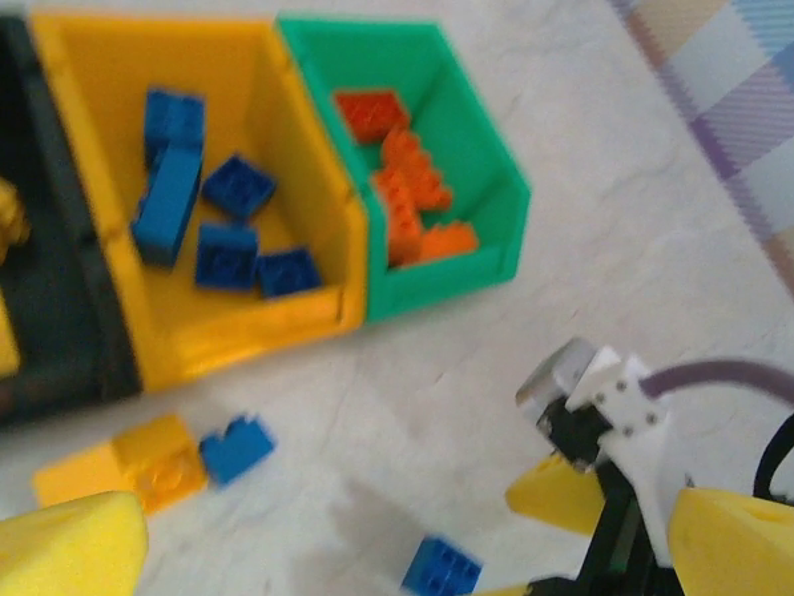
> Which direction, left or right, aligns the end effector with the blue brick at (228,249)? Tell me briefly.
Left for the blue brick at (228,249).
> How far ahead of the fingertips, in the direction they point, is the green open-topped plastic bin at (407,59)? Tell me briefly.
Roughly 335 millimeters.
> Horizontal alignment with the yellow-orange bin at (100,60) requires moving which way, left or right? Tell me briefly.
Easy: left.
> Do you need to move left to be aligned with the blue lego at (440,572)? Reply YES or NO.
NO.
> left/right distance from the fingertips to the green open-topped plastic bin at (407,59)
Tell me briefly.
Just about 4 millimeters right.
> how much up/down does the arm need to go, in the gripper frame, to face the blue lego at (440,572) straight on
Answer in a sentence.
Moving 170 millimeters down aligns it.
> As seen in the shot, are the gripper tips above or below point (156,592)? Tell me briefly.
In the shot, the gripper tips are above point (156,592).
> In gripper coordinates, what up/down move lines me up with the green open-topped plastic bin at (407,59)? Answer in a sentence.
Move 78 millimeters up.
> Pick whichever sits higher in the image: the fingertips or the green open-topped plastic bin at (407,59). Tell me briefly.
In the image, the green open-topped plastic bin at (407,59) appears higher than the fingertips.
